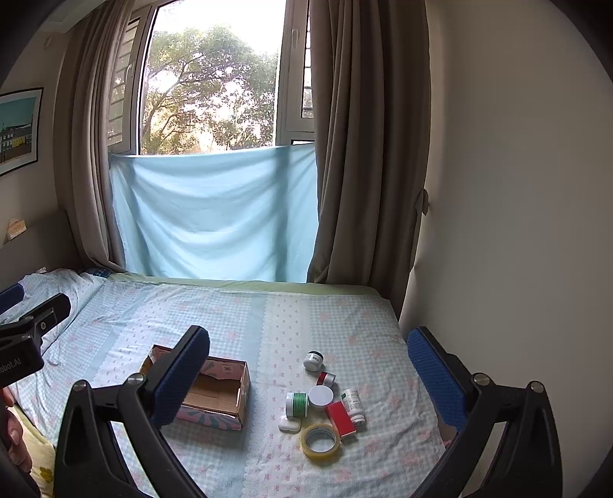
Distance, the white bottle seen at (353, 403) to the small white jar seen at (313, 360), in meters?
My estimate is 0.188 meters.
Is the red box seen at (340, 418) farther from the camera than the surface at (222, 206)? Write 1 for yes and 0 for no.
0
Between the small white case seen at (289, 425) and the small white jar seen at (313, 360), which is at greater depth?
the small white jar
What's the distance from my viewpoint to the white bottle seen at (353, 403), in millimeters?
That's 538 millimeters.
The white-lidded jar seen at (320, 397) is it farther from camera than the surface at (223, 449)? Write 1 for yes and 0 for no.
1
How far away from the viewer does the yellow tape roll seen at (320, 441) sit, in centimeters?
About 47.3 centimeters.
